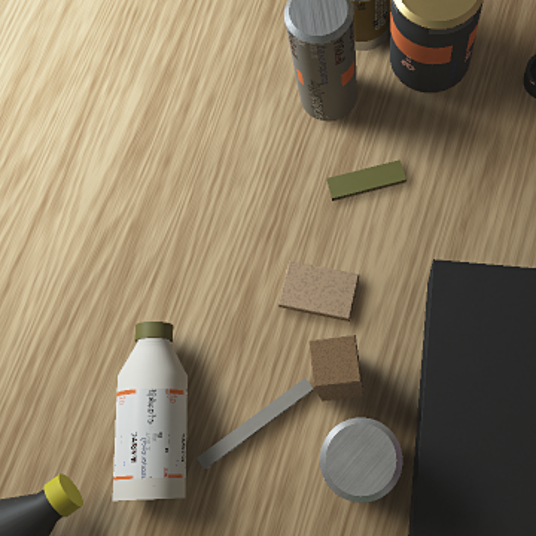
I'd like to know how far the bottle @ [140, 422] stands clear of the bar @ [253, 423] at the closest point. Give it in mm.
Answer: 10mm
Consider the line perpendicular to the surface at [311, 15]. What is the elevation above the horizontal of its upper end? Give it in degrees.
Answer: 90 deg
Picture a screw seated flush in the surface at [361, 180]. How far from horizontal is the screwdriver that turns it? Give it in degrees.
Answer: 89 deg
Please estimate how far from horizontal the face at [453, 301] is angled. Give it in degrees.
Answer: 0 deg
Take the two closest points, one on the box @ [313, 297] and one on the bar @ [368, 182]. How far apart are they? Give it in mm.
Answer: 64mm
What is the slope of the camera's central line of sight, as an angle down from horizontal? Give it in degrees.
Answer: 72 deg
